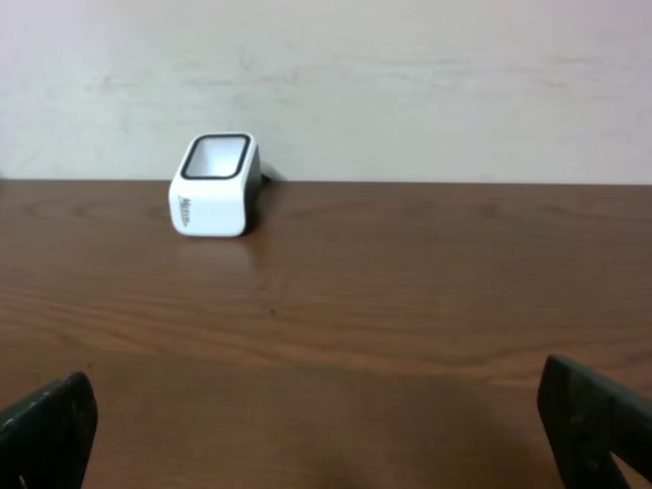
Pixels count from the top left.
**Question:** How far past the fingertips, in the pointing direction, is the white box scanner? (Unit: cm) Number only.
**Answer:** 39.4

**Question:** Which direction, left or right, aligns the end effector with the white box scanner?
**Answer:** left

